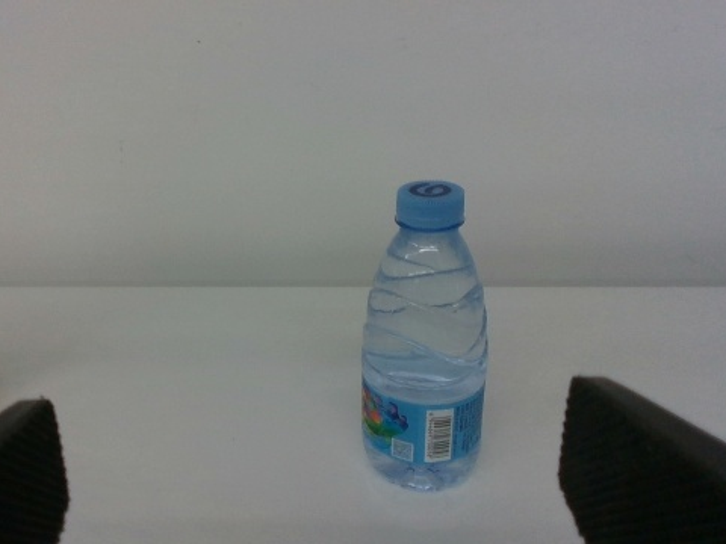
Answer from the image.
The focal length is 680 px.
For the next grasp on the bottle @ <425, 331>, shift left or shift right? Right.
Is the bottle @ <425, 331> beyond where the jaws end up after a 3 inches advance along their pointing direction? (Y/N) Y.
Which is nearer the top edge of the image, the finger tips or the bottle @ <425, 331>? The bottle @ <425, 331>.
